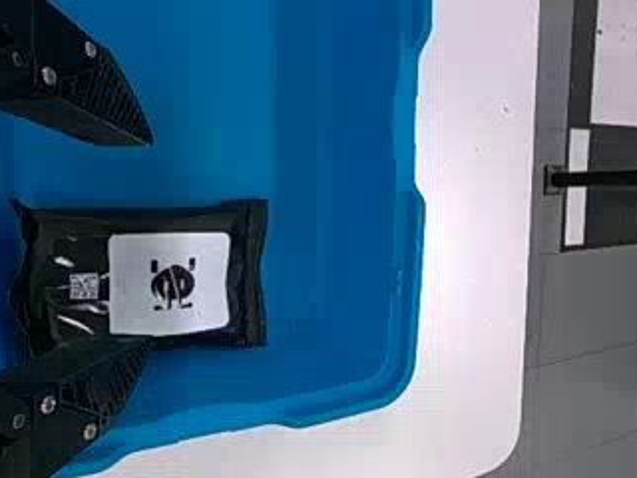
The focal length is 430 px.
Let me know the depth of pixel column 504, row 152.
approx. 14.4 inches
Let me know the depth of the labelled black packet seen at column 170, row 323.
approx. 9.2 inches
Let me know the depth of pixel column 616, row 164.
approx. 65.9 inches
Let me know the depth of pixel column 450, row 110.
approx. 13.3 inches
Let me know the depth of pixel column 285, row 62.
approx. 10.7 inches
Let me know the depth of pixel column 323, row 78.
approx. 11.1 inches
